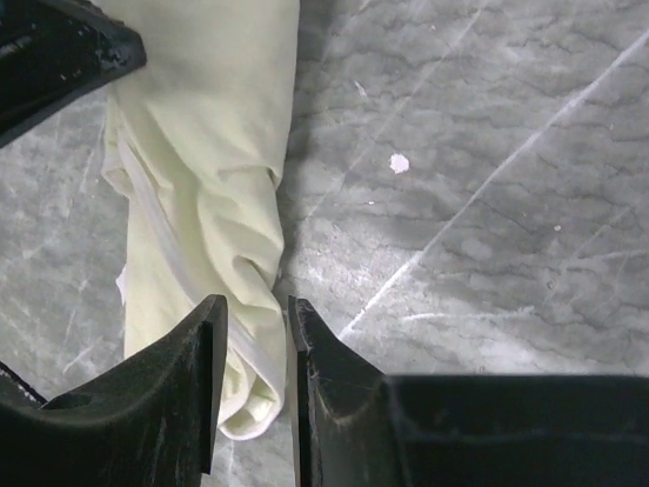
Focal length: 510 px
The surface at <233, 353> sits 209 mm from the camera.
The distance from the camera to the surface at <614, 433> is 34 mm.
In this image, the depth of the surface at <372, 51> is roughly 181 mm.
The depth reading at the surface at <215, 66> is 170 mm.
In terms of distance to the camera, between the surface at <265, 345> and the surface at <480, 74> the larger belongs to the surface at <265, 345>.
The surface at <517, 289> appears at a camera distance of 176 mm.
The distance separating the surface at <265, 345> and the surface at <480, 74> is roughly 129 mm.
